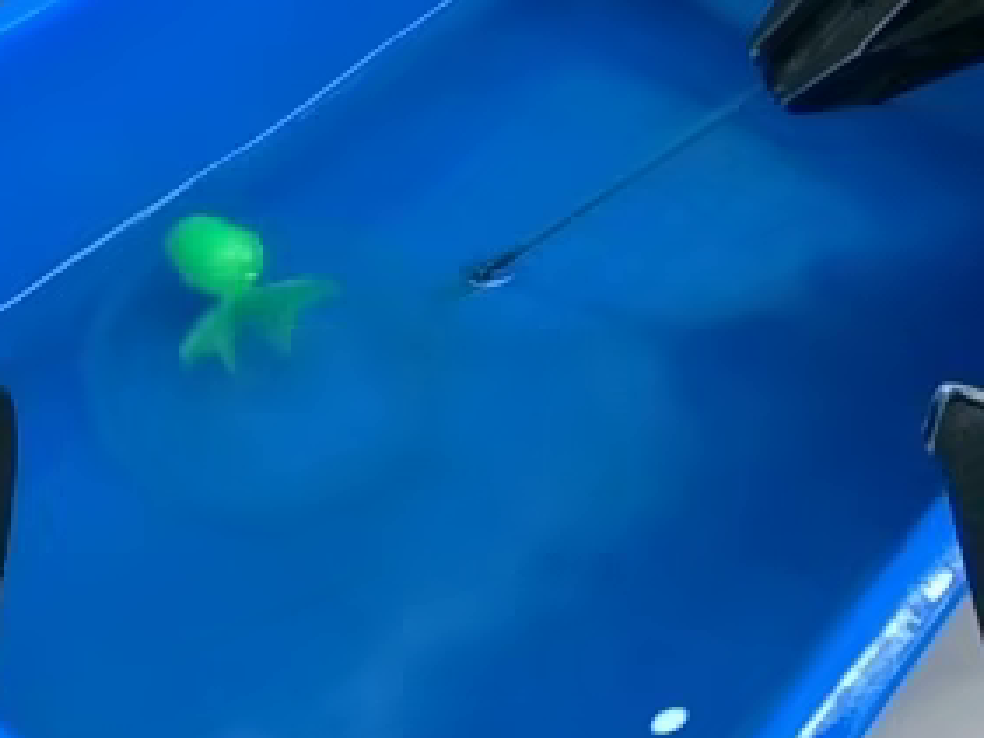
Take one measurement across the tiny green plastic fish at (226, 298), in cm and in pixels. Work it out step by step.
Actual size ≈ 2.7 cm
Endpoints: (186, 360), (261, 246)
Apparent size = √((261 - 186)² + (360 - 246)²) = 136 px
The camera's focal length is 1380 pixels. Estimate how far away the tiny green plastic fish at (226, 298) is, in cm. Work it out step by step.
Distance = focal length · actual size / apparent size = 1380 · 2.7 / 136 = 27.4 cm
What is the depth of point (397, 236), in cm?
29.0
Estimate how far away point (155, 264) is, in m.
0.280
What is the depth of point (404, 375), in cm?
26.9
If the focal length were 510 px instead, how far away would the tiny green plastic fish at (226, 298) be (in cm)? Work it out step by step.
Distance = focal length · actual size / apparent size = 510 · 2.7 / 136 = 10.1 cm
